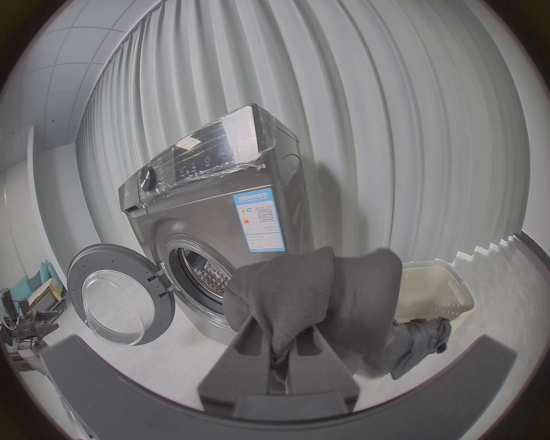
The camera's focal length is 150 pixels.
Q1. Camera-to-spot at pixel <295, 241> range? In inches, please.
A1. 11.1

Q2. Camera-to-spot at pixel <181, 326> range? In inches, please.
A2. 28.2

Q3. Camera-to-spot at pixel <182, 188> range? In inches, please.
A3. 10.2

